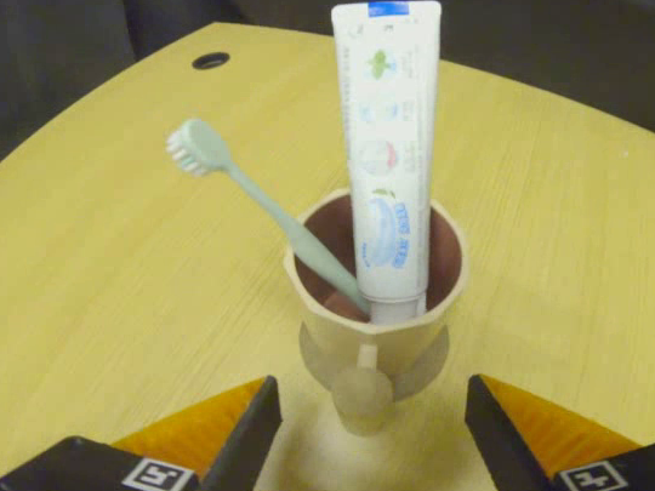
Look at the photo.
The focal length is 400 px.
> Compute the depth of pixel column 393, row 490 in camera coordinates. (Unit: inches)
7.1
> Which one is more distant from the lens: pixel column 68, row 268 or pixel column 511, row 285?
pixel column 68, row 268
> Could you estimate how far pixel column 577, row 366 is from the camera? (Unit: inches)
8.5
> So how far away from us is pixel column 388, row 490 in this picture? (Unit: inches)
7.1
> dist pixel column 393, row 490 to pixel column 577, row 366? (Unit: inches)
6.1
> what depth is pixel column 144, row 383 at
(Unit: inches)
9.4
